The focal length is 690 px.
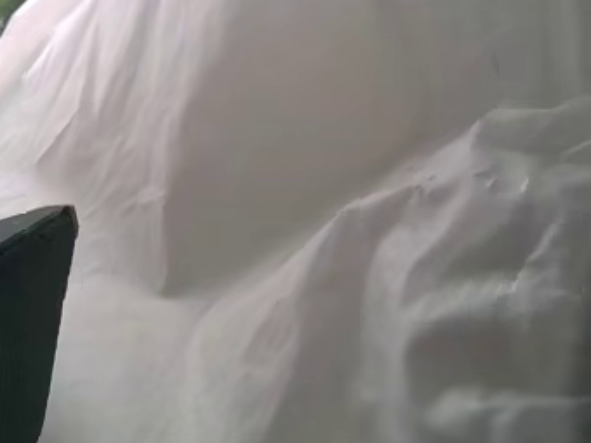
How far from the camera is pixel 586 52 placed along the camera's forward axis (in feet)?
0.326

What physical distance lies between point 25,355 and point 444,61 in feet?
0.276

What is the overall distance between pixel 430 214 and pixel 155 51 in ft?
0.329

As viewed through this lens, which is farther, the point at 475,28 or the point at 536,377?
the point at 475,28

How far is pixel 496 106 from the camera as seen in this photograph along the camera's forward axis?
109 mm

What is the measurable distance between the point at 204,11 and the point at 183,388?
88mm

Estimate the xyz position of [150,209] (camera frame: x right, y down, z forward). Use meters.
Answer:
(-0.033, -0.003, 0.156)

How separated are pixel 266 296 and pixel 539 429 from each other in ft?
0.166

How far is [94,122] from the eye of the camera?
0.183 metres

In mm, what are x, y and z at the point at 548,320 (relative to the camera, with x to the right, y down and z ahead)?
(28, 11, 79)

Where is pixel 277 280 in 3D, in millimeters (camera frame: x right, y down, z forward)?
(-3, 10, 116)

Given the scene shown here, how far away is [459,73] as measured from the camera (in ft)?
0.390

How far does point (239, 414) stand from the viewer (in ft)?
0.336

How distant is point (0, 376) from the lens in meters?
0.075

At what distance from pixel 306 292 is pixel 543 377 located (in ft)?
0.124

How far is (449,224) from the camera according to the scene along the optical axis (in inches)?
3.58

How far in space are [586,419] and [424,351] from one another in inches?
0.73

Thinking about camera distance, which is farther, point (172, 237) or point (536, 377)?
point (172, 237)

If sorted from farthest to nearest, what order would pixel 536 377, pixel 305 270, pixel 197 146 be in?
pixel 197 146 → pixel 305 270 → pixel 536 377

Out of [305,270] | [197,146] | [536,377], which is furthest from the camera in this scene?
[197,146]

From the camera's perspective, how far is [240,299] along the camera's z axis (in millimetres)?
125

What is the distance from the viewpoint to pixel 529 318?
0.079 m

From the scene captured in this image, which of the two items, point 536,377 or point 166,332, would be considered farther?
point 166,332
